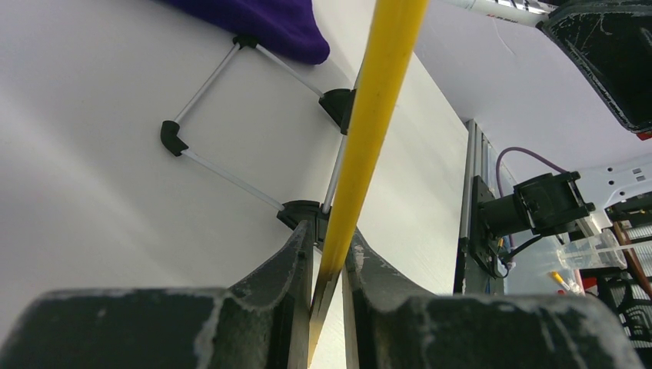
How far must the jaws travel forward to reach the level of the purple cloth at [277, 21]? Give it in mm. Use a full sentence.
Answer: Looking down the gripper's axis, the fingertips are behind the purple cloth by 268 millimetres.
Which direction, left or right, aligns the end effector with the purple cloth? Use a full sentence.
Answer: To center on the purple cloth, the arm must translate left.
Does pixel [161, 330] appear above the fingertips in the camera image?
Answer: No.
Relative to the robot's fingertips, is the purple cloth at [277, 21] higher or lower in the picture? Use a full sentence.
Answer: In the picture, the purple cloth at [277, 21] appears higher than the robot's fingertips.
